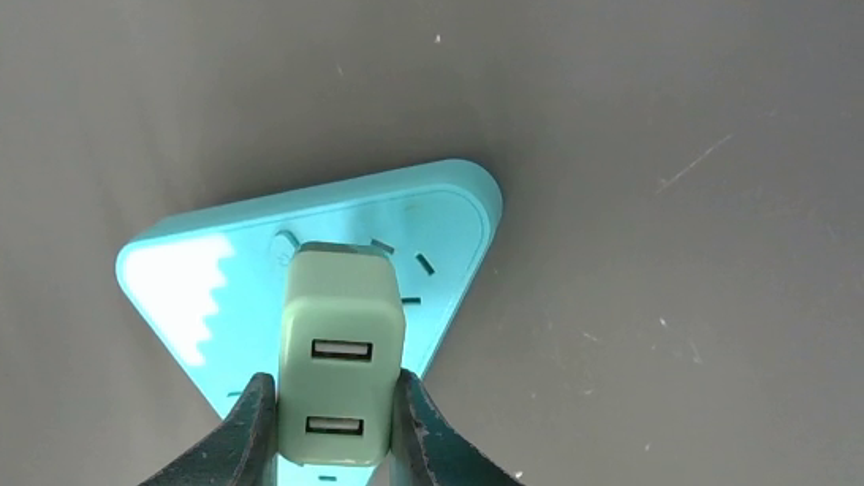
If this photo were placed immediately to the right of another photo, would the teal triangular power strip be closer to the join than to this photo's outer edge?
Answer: Yes.
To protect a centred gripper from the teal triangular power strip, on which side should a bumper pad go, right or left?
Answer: Left.
